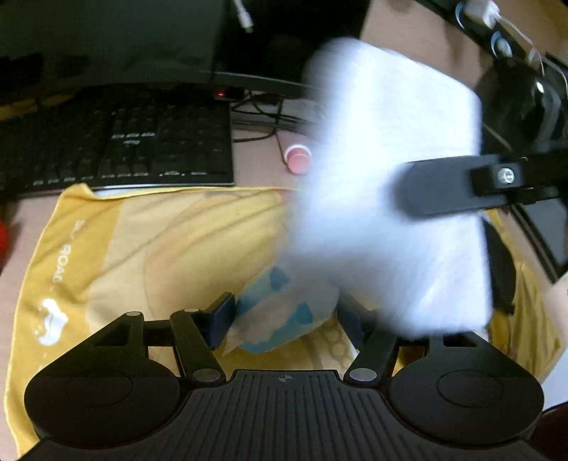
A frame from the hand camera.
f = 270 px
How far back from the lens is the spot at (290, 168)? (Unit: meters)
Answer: Estimated at 0.304 meters.
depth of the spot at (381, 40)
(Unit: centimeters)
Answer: The spot at (381, 40) sits about 35.1 centimeters away.
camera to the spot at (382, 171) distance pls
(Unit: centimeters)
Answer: The camera is 8.4 centimeters from the spot at (382, 171).
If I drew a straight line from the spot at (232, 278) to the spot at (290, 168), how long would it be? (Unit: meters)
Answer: About 0.157 meters, straight-line.
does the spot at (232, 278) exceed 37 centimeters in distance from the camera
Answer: No
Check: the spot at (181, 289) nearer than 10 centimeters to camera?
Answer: No
